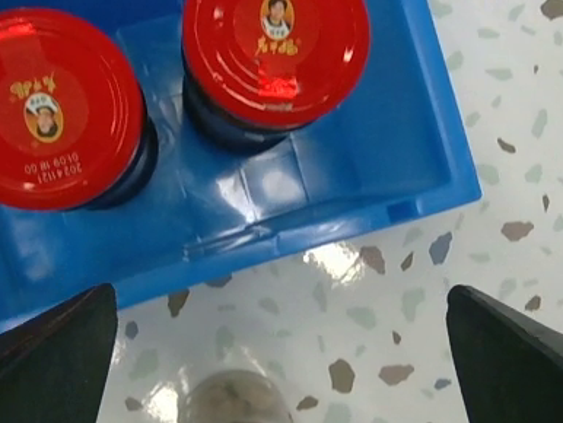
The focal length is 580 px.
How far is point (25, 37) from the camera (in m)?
0.18
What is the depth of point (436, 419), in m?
0.36
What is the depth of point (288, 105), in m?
0.20
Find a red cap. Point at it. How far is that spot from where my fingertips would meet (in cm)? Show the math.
Where the fingertips would meet: at (280, 296), depth ≈ 14.9 cm
Red cap: at (35, 95), depth ≈ 18.5 cm
Forward = object depth - fingertip depth = 18.5 - 14.9 = 3.6 cm
Right of the fingertips ≈ -8.0 cm
Down from the fingertips ≈ -6.1 cm
Straight-line distance = sqrt(forward^2 + right^2 + down^2) = sqrt(3.6^2 + (-8.0)^2 + (-6.1)^2) = 10.7 cm
